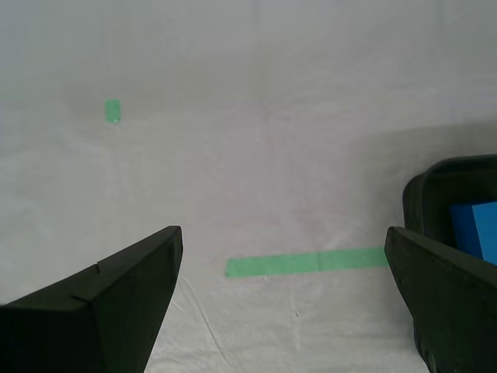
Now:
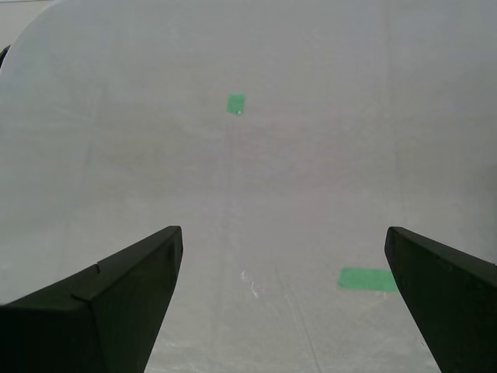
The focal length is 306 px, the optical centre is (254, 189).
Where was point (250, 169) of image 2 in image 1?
[136, 178]
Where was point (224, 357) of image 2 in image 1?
hidden
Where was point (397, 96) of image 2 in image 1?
[268, 72]
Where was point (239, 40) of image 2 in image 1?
[102, 31]
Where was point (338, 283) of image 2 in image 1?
[225, 273]
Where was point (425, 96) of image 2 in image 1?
[297, 67]
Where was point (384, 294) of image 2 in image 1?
[265, 277]
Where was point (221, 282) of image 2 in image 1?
hidden
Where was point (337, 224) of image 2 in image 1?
[219, 220]
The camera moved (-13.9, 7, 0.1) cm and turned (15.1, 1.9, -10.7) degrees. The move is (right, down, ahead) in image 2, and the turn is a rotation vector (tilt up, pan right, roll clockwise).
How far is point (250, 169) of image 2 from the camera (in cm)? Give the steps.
In image 1: (136, 178)
Lens distortion: small
Corrected for the turn = (136, 178) rotated by (-15.1, -1.9, 10.7) degrees = (119, 236)
Shift in x = 119 − 250 = -131 px
Pixels from centre = 119 − 254 = -135 px
Depth = (focal length × move right − pixels from centre × move ahead) / shift = (306 × (-13.9) − (-135) × 0.1) / (-131) = (-4253.4 − (-13.5)) / (-131) = -4239.9 / (-131) = 32.4 cm
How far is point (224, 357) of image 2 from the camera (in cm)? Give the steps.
In image 1: hidden, so can't triangulate
Depth ≈ 26.6 cm
